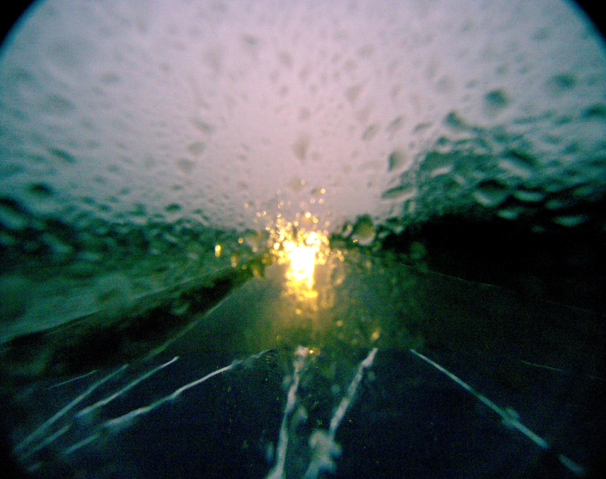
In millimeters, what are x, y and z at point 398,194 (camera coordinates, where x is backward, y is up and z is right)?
(-25423, 5713, 11330)

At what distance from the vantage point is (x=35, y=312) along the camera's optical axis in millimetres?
14115

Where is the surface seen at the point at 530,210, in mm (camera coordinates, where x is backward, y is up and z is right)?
(-10573, 1562, 11243)

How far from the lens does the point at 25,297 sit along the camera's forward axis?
18.3 metres

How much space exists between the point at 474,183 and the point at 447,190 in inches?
88.9

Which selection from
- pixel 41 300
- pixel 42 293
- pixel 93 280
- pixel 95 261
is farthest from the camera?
pixel 95 261

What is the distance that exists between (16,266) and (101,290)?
60.0 meters

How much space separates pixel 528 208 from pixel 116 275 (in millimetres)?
41713

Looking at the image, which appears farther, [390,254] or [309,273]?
[390,254]

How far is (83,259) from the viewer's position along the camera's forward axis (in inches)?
2761

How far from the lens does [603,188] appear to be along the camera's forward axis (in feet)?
26.1

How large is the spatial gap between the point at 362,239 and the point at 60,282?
44.7 m

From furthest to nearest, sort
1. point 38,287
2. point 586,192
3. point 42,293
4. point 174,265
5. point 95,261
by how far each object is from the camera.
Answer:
point 95,261, point 174,265, point 38,287, point 42,293, point 586,192

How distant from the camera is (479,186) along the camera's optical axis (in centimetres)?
1810

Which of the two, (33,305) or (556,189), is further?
(33,305)

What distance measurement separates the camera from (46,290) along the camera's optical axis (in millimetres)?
20906

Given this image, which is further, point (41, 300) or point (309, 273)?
point (41, 300)

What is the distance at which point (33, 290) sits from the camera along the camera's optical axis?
820 inches

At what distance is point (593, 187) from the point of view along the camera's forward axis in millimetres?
8441

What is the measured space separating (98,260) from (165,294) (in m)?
69.4

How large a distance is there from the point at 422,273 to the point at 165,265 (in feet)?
146

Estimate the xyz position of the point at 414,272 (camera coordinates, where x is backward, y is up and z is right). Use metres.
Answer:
(-10.22, -1.45, 5.32)

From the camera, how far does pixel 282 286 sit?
301 inches
